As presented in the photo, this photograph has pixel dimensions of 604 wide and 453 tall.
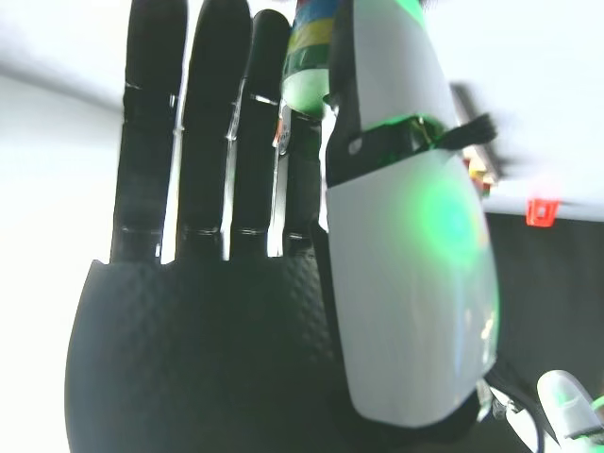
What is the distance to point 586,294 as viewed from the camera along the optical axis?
0.719 meters

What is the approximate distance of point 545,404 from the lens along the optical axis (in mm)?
248

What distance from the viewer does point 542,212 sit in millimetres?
453

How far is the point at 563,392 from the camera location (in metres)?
0.238

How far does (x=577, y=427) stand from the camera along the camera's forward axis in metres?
0.230

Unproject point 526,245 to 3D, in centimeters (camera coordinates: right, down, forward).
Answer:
(55.4, 2.7, 73.0)

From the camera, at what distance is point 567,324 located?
727 millimetres

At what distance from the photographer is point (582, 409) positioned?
0.760 feet

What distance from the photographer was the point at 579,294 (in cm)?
72.1

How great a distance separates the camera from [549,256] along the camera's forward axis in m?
0.724
